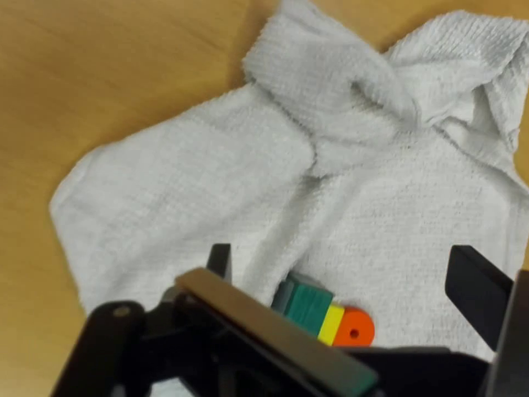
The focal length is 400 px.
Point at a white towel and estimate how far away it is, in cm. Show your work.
Pixel: (335, 169)
Edge pixels: (102, 146), (528, 189)
Apparent size = √((528 − 102)² + (189 − 146)²) = 428 px
Actual size ≈ 31.9 cm
Distance = focal length × actual size ÷ apparent size = 400 × 31.9 ÷ 428 = 29.8 cm
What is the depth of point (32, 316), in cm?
26.9
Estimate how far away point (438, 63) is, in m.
0.287
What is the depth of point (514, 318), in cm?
10.0
